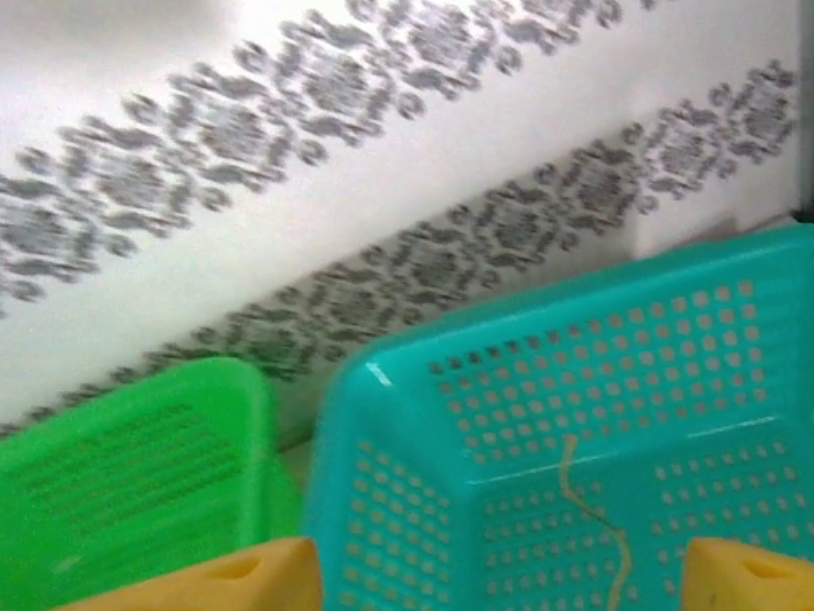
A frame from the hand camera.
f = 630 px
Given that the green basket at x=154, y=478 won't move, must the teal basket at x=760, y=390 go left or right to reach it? Left.
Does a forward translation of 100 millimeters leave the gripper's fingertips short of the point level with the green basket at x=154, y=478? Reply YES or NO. YES.
